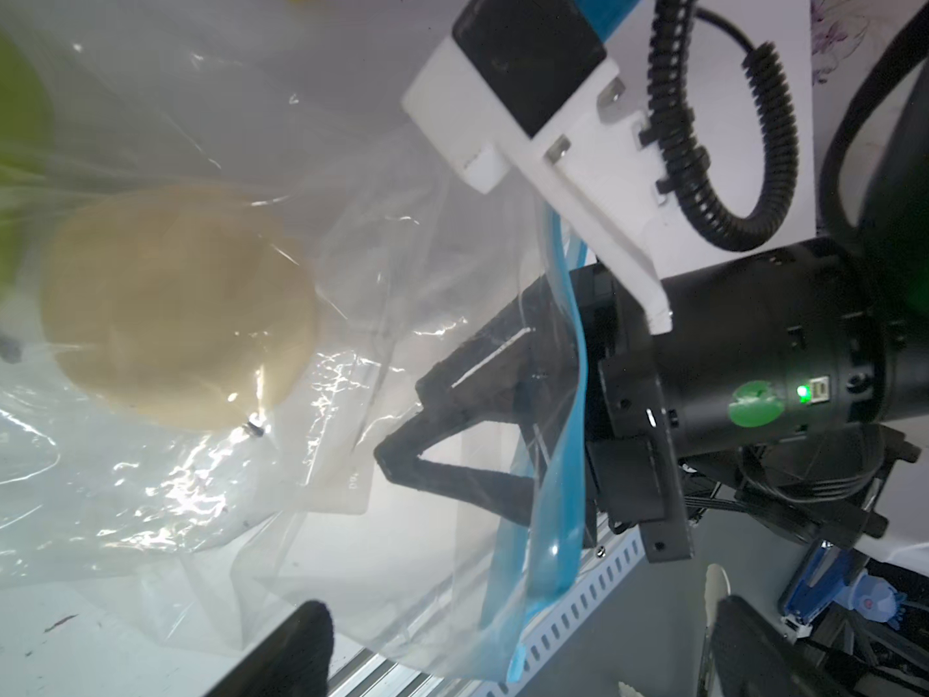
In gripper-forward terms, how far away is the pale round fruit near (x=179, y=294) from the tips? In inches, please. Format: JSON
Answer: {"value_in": 2.5}
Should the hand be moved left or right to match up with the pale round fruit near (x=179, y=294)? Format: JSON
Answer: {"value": "left"}
